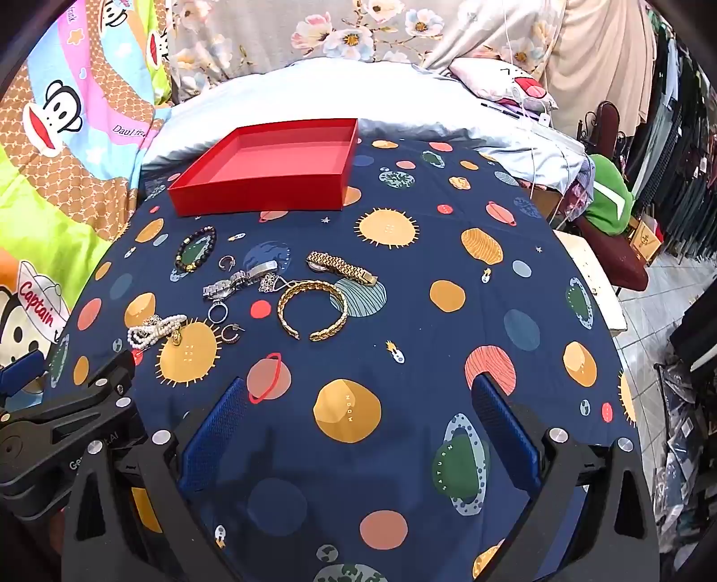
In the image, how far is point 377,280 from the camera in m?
0.254

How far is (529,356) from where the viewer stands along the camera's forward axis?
0.206 metres

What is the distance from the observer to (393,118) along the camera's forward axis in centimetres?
47.2

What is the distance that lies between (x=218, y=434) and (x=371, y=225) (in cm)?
26.3

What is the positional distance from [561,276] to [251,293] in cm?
34.0

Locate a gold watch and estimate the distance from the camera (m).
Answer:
(343, 267), 0.256 m

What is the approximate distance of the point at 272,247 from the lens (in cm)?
28.0

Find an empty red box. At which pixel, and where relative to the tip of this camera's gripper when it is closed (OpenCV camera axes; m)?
[264,194], offset (-0.115, -0.164, 0.171)

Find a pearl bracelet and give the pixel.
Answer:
(154,330)

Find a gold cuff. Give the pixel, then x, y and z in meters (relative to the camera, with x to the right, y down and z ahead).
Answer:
(312, 309), at (-0.041, 0.006, 0.236)

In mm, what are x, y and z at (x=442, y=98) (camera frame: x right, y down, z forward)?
(255, -628, 664)

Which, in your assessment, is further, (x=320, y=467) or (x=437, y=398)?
(x=437, y=398)

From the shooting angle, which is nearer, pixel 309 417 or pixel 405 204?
pixel 309 417

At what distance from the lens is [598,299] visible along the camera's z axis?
22.51 inches

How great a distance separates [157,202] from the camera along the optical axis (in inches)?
14.30

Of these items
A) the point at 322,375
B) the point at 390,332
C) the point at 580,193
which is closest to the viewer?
the point at 322,375

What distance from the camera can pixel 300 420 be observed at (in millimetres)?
178

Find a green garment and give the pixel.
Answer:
(607, 201)

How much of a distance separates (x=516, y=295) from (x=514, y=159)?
18.06 inches

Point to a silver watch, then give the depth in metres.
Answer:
(233, 281), 0.242 metres

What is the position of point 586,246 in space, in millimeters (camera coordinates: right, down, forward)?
(777, -189, 706)

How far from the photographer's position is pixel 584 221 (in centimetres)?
83.7

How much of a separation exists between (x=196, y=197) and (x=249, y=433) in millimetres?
291
